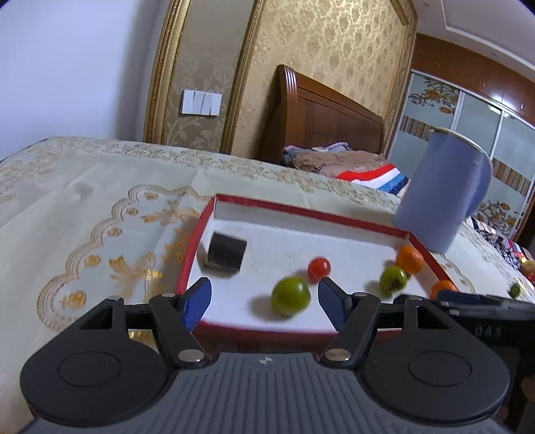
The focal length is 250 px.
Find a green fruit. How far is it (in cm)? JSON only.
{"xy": [290, 295], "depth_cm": 20.0}
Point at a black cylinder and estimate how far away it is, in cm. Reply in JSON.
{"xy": [226, 255], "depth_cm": 23.2}
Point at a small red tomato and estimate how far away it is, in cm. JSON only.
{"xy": [318, 269], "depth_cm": 25.5}
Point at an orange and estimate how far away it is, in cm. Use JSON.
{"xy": [410, 259], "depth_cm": 30.0}
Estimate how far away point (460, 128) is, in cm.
250.9
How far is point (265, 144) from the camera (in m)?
1.241
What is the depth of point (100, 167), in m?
0.386
